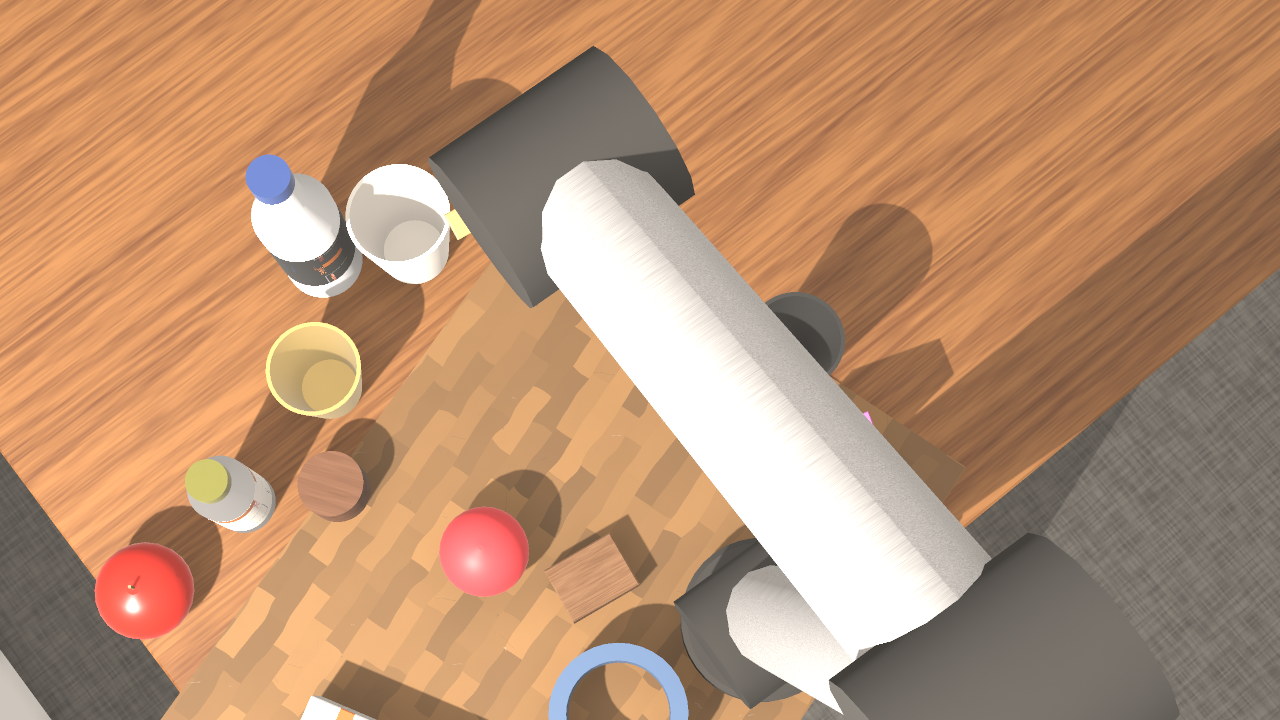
- Please tell me the depth of the bottle located at <230, 494> as seen from the camera. [metres] Digits only.
= 1.33
- the camera and the block located at <592, 578> less than 2 m apart? Yes or no?
= yes
- Which is further off, the spot at <158, 630> or the spot at <551, 213>?
= spot at <158, 630>
- Report the depth value at the ball located at <484, 551>. [metres] Digits only.
= 1.36
- depth of the cylinder located at <334, 486>
[metres] Digits only.
= 1.40
- Who's closer to the camera, the spot at <842, 411> or the spot at <253, 496>?
= spot at <842, 411>
- Find the distance between the spot at <855, 22> and the camera. [metres] Digits only.
= 1.52
- Depth-wise, which is further back, the spot at <161, 581> or the spot at <76, 641>?
= spot at <76, 641>
